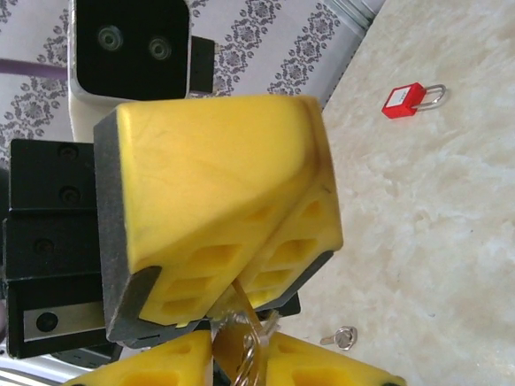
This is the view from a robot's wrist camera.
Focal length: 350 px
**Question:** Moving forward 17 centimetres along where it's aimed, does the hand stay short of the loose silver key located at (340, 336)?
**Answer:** Yes.

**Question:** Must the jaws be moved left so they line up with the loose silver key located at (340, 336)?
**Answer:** No.

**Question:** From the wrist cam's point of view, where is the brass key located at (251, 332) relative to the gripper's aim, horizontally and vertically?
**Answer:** 0.3 centimetres to the right; 1.5 centimetres up.

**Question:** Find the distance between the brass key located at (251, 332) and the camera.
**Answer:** Approx. 7.8 centimetres.

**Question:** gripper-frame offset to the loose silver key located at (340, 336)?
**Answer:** 11.7 centimetres to the right; 21.3 centimetres down; 21.7 centimetres forward.

